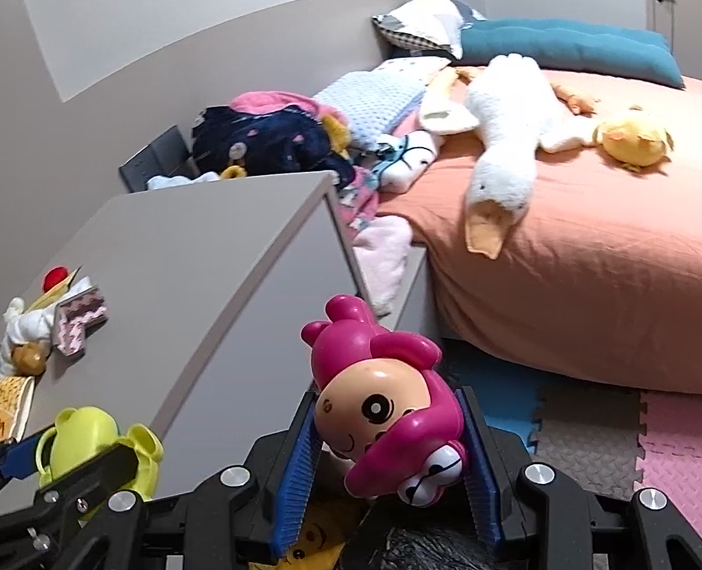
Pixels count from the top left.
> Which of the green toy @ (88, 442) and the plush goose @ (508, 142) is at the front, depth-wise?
green toy
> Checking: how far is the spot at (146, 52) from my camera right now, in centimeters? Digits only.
63.0
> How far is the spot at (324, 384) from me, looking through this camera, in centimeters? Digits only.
11.2
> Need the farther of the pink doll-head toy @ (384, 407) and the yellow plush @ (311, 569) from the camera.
yellow plush
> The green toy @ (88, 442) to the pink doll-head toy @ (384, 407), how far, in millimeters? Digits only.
136
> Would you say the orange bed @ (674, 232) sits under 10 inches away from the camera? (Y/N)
N.
